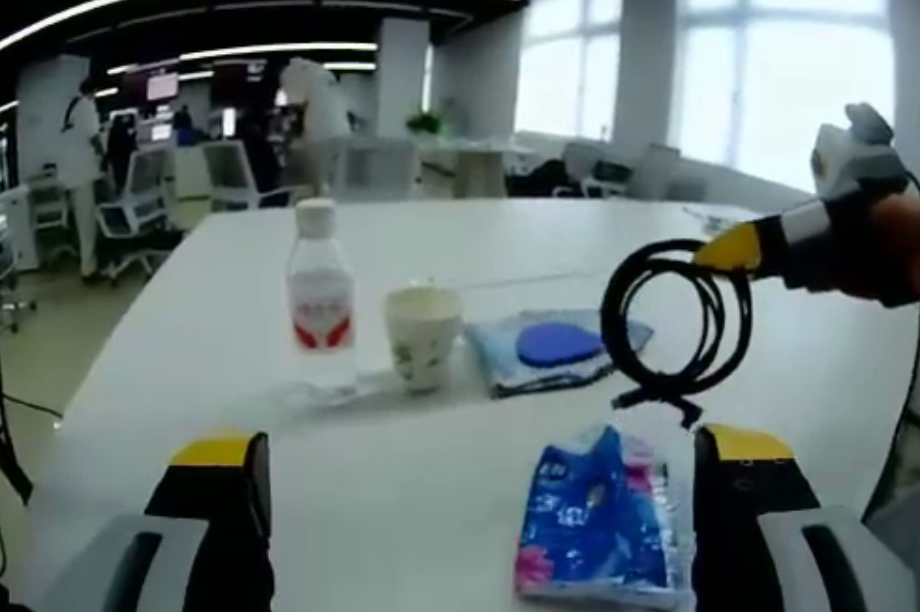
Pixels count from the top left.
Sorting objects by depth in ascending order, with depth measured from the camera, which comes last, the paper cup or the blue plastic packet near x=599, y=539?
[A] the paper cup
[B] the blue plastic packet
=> [A]
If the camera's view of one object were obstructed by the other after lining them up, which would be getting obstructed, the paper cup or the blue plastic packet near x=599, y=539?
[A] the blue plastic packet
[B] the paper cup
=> [B]
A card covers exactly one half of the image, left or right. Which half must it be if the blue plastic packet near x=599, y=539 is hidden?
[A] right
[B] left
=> [A]
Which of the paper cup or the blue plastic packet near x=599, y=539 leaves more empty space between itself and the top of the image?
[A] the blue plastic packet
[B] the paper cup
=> [A]
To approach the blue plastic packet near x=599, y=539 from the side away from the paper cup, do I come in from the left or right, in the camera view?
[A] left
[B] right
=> [B]
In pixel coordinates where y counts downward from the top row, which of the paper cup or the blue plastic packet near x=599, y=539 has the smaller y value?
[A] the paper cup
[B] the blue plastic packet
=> [A]
